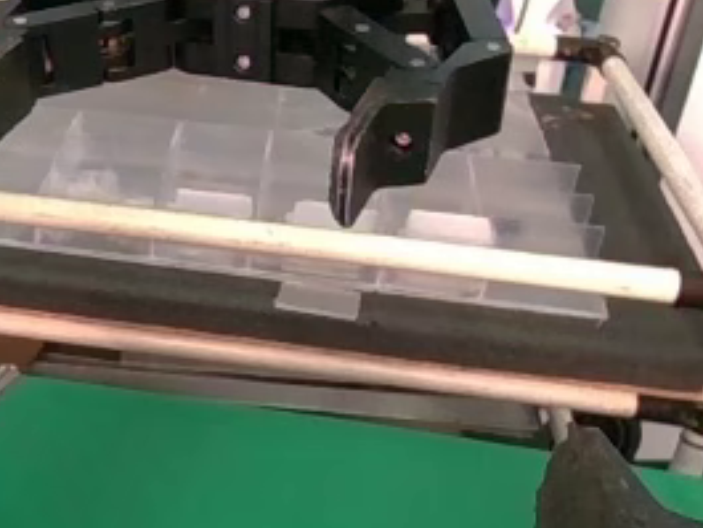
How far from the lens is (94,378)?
102.0 cm

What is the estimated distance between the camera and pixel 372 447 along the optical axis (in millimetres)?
802

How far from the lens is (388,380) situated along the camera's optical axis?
1018 mm

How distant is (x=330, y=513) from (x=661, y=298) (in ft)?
1.27

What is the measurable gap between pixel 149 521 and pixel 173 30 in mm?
412

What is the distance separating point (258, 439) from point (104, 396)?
113 millimetres

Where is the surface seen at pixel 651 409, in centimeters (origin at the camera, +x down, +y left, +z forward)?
(12.7, -24.7, 103.8)

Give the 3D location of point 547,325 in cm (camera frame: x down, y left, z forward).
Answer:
(5.4, -15.9, 102.8)

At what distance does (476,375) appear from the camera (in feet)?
3.35

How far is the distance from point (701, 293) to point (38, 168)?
1.926 ft

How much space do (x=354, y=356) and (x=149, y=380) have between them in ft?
0.60

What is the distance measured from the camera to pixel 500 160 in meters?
1.23

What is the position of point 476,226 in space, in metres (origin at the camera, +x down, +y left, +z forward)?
(-0.030, -0.103, 1.068)

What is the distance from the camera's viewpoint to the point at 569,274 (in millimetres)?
967

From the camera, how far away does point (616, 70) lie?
145.1 centimetres

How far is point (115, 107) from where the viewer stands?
124.8 cm

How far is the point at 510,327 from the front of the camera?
3.349 feet
